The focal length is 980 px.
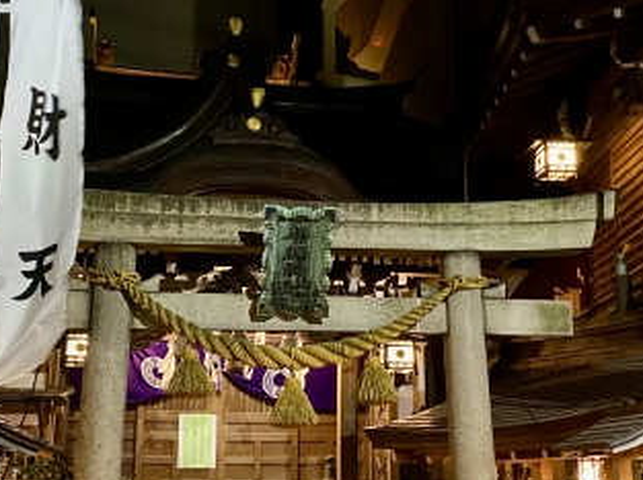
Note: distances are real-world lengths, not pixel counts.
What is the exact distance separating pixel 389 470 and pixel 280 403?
25.7 feet

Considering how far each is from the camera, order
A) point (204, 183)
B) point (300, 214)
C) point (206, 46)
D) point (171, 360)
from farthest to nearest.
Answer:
point (206, 46) → point (171, 360) → point (204, 183) → point (300, 214)

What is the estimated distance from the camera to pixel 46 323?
27.3 ft

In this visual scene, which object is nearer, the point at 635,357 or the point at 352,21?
the point at 635,357

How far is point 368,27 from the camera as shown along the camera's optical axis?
27.6m

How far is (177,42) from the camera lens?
79.9ft

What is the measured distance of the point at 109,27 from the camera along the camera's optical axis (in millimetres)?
24013

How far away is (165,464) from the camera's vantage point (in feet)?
61.0

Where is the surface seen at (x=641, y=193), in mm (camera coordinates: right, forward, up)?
(4404, 13645, 635)

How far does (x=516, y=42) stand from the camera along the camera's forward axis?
12.9 meters

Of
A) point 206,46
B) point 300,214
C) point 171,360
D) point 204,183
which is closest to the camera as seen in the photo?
point 300,214

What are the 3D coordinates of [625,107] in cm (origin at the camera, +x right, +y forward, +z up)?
(418, 1367, 182)

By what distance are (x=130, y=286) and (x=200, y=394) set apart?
1579 mm

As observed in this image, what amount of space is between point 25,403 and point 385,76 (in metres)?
14.8

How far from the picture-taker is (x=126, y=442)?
18.8 meters

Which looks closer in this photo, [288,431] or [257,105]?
[257,105]

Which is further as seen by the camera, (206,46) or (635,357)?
(206,46)

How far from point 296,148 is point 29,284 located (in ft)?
17.5

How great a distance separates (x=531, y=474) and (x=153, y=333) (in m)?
7.91

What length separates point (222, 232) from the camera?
32.4 feet

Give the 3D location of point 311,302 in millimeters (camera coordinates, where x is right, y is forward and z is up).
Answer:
(-103, 9599, -612)

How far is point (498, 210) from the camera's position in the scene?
10103 millimetres

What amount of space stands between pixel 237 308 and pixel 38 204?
231 centimetres
